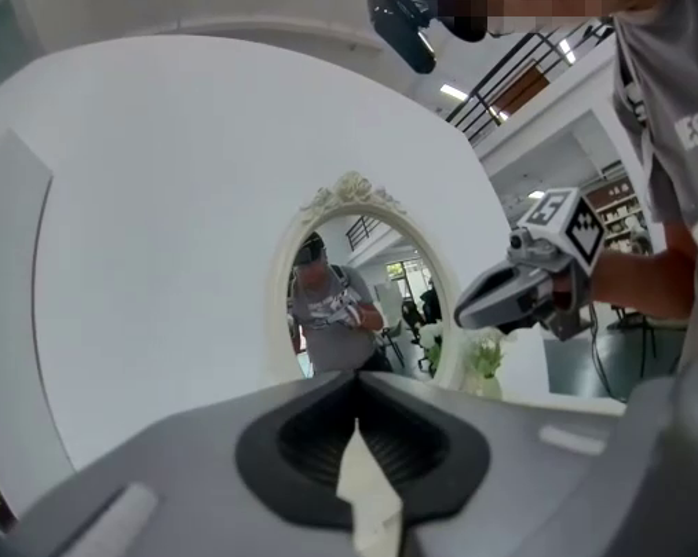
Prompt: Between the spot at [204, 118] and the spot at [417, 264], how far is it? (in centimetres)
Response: 78.0 centimetres

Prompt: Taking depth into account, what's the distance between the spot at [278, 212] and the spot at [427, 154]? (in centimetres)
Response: 65.6 centimetres

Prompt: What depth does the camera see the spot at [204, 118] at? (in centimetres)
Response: 42.9 centimetres

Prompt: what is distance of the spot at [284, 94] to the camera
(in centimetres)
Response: 53.1 centimetres

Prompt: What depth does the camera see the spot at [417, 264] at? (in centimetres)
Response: 62.8 centimetres

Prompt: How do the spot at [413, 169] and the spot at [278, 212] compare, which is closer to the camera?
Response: the spot at [278, 212]

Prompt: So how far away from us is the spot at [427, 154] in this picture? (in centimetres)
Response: 73.2 centimetres

